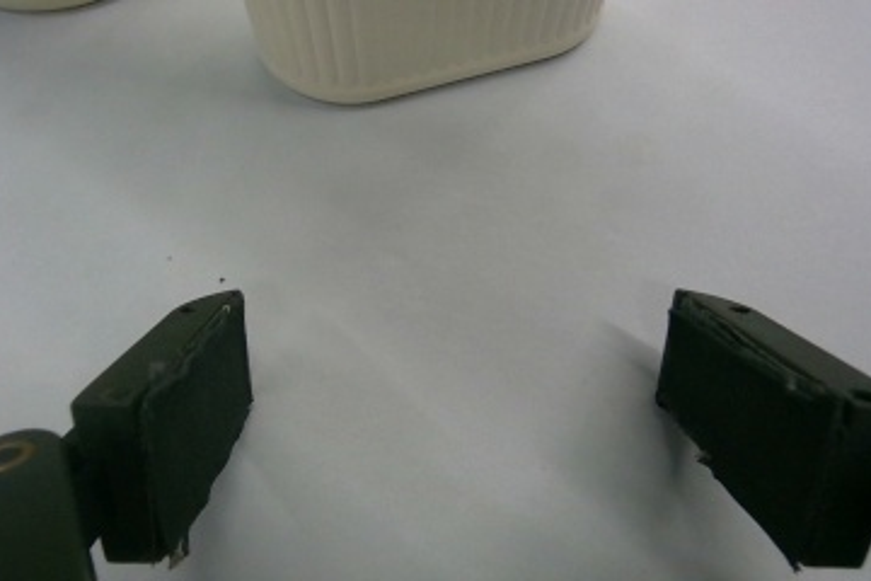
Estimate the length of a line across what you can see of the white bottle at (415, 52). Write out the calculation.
Actual size ≈ 7.9 cm
Opposite edges: (260, 52), (562, 52)
Size in pixels = 562 − 260 = 302 px
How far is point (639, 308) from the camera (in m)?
0.110
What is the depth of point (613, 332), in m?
0.108
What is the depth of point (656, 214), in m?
0.121
